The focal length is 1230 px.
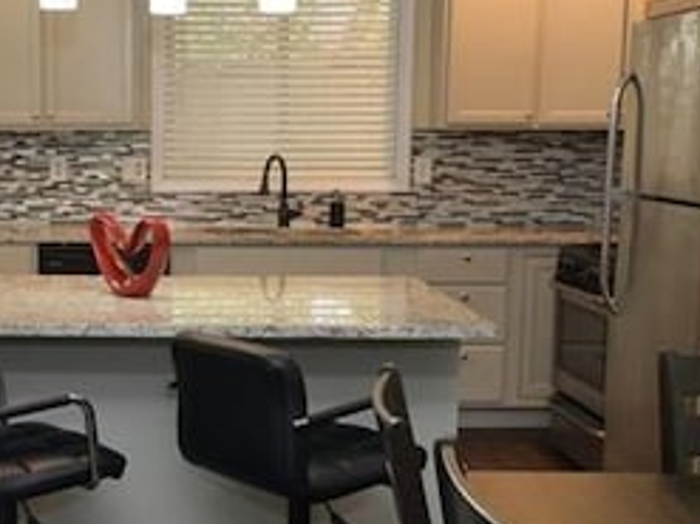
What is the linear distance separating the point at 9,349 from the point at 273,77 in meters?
3.21

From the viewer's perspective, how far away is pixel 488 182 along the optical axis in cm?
619

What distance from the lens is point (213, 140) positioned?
604cm

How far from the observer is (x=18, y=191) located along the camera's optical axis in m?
5.86

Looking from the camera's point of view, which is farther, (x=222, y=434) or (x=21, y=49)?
(x=21, y=49)

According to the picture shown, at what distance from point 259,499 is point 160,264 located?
68cm

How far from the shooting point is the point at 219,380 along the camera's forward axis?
268 centimetres

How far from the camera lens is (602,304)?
4899 millimetres

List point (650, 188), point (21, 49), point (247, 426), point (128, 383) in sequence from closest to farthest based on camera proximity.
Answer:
point (247, 426), point (128, 383), point (650, 188), point (21, 49)

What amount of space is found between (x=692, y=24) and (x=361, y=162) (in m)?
2.30

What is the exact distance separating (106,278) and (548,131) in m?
3.28

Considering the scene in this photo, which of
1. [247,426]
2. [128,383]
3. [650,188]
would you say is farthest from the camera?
[650,188]

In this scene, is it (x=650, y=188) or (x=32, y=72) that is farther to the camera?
(x=32, y=72)

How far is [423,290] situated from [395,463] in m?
2.02

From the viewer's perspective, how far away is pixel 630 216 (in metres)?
4.63

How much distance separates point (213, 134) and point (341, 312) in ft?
10.1

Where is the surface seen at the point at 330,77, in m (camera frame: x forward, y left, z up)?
(6.07, 0.11, 0.89)

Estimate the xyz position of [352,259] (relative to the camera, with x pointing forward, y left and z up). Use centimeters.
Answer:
(551, 0, 1)

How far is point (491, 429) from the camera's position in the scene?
5.77m

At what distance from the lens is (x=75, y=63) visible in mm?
5560

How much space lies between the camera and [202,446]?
2.76 metres

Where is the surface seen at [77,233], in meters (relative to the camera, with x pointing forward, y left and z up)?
(5.52, 1.24, 0.13)

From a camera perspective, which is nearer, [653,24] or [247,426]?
[247,426]
